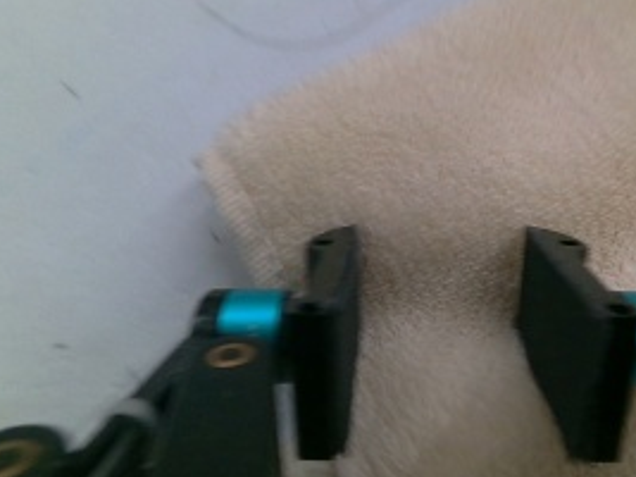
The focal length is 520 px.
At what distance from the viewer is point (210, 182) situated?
10.9 cm

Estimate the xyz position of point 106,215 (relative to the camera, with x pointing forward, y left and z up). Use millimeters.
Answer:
(127, 48, 5)

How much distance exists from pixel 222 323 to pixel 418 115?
67mm

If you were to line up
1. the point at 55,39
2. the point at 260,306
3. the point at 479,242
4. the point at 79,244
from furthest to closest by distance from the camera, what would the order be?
the point at 55,39
the point at 79,244
the point at 479,242
the point at 260,306

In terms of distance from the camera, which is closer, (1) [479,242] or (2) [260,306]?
(2) [260,306]

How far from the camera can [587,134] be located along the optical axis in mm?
118

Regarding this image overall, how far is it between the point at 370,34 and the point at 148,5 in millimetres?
62

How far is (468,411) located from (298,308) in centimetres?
3.8

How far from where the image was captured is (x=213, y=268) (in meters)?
0.116

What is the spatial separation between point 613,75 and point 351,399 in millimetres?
112

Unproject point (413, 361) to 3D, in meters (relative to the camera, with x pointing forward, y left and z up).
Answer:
(0.094, -0.018, -0.023)

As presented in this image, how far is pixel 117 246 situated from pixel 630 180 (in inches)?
4.66

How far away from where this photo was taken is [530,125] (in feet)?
0.390

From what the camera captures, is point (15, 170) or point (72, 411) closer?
point (72, 411)

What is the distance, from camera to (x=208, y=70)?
143 millimetres

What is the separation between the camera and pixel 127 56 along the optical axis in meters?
0.145

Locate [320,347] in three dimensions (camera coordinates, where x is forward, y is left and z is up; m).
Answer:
(0.076, -0.001, -0.016)

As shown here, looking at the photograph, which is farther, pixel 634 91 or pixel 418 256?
pixel 634 91

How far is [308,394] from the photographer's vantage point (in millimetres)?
77

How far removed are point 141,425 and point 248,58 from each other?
4.12 inches

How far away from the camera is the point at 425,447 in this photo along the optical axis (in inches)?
3.42

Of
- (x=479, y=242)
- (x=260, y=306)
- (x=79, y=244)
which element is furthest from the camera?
(x=79, y=244)

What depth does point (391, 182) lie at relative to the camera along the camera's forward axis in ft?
0.354
